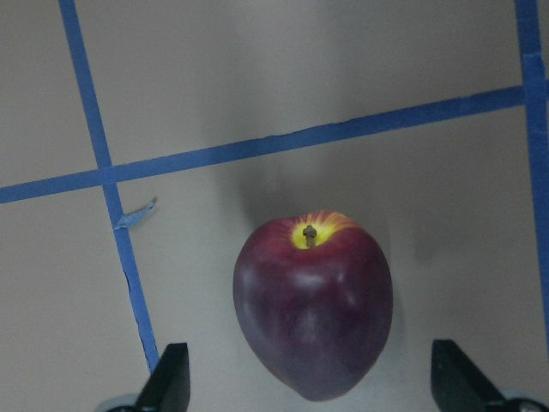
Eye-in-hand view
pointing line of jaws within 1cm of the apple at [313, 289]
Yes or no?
no

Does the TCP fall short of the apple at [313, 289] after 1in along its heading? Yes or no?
no

